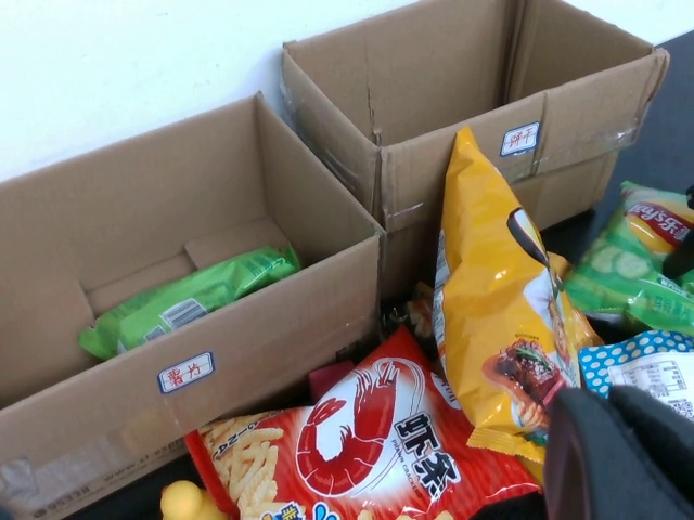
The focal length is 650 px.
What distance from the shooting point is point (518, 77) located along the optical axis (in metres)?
0.76

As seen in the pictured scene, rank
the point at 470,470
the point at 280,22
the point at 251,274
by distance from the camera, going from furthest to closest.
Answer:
the point at 280,22 > the point at 251,274 > the point at 470,470

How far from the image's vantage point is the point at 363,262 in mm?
480

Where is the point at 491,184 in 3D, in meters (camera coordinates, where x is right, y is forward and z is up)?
(0.113, 0.502, 0.065)

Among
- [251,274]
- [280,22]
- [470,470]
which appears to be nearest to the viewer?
[470,470]

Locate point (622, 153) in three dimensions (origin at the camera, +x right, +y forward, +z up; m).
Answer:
(0.325, 0.769, 0.135)

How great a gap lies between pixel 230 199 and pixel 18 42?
229 mm

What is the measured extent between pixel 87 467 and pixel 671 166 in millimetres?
673

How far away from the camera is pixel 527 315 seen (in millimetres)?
434

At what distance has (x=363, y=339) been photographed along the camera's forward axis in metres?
0.56

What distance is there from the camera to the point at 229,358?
0.46 metres

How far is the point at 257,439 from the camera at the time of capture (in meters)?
0.45

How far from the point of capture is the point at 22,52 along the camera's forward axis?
488 millimetres

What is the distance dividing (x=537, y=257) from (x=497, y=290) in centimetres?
3.8

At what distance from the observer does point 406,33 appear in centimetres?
66.3

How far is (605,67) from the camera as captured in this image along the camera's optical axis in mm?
646

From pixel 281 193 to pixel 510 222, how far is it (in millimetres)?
233

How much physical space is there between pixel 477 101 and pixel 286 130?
31.9 cm

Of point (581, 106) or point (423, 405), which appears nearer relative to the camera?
point (423, 405)

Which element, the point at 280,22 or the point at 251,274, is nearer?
the point at 251,274

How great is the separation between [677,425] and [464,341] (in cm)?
35.8

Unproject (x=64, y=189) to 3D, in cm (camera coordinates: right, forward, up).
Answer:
(-22.9, 54.1, 6.6)

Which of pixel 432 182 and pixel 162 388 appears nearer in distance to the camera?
pixel 162 388
